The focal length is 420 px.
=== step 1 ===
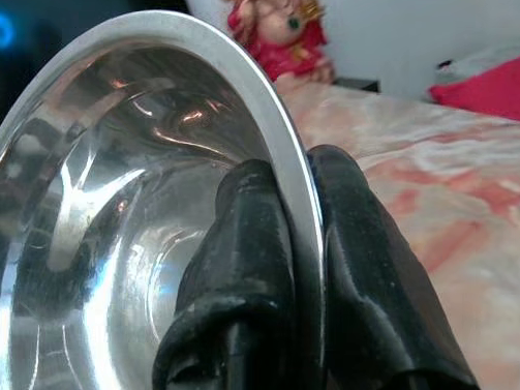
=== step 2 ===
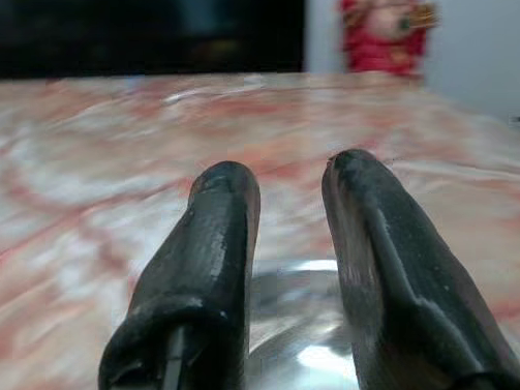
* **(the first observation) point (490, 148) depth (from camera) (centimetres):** 40.6
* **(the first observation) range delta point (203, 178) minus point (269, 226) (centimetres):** 7.2
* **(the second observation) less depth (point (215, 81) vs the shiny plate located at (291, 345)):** shiny plate located at (291, 345)
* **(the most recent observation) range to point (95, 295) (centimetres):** 26.7
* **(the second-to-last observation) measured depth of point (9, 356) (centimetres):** 14.6
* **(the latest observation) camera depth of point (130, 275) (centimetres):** 28.4
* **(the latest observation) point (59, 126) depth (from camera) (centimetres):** 57.0
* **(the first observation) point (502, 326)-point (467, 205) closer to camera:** point (502, 326)
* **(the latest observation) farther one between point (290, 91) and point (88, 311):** point (290, 91)
